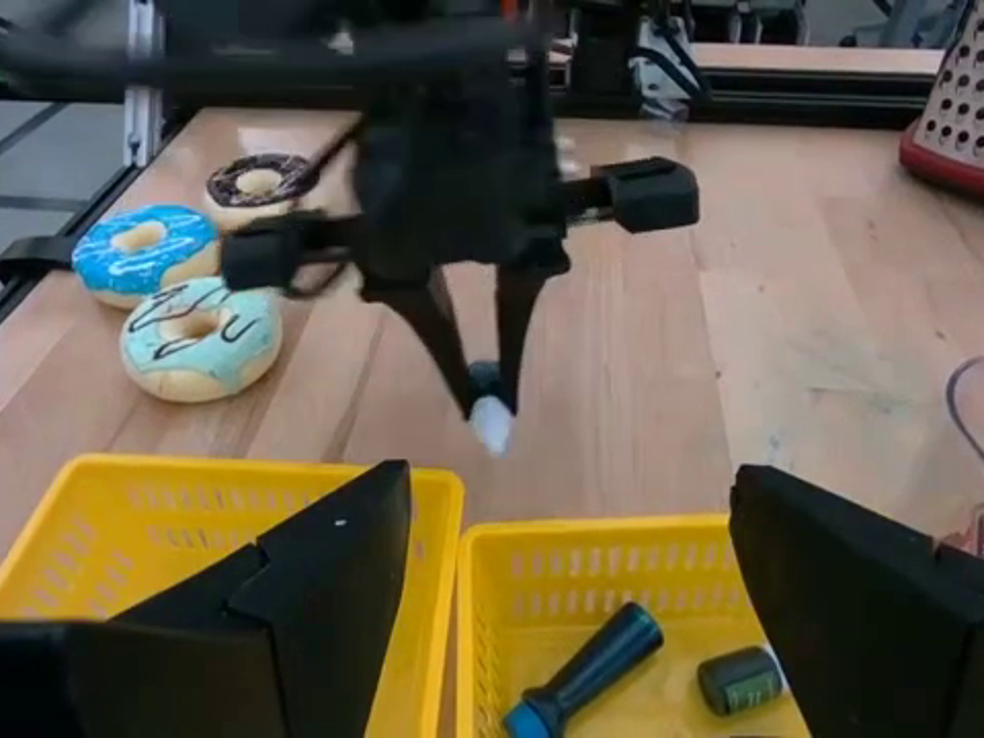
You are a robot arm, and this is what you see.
1. I need the approach-axis distance from the fingertips to the bottle at x=490, y=419.
(1) 0.166m
(2) 0.091m
1
2. Exercise: find the lateral displacement from the fingertips to the bottle at x=490, y=419.
Left 0.016m.
3. Quick sanity check: is the small dark cylinder at x=739, y=679 closer than 0.4m to the end effector tips?
(1) No
(2) Yes
2
